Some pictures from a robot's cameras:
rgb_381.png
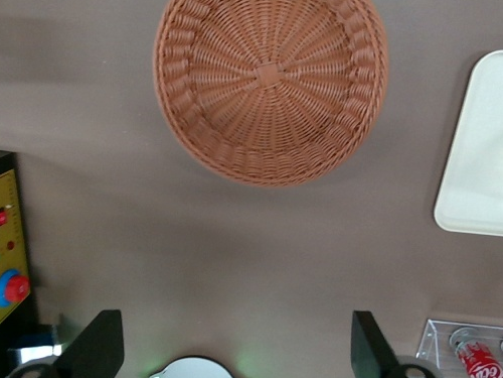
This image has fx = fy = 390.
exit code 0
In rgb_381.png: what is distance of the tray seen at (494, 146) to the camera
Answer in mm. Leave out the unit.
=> 546
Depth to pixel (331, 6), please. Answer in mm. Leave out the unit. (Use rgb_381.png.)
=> 488
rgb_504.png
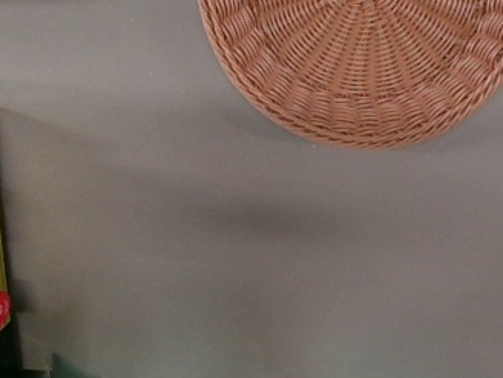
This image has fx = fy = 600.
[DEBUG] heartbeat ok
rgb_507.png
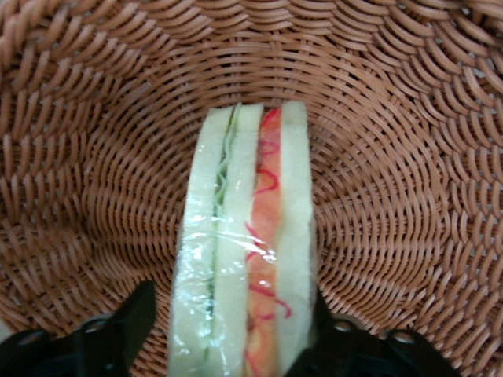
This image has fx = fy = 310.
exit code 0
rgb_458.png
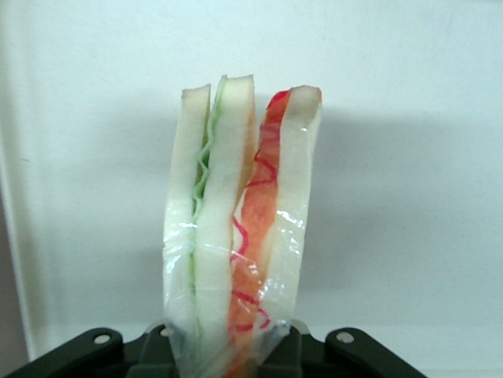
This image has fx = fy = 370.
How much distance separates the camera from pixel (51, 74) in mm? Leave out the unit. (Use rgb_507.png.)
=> 135
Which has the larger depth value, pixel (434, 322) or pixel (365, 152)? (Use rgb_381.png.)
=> pixel (434, 322)
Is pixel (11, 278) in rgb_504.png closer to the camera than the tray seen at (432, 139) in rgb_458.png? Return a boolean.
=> false
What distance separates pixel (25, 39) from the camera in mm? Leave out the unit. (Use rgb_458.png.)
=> 182
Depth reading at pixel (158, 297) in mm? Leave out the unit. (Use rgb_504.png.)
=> 708
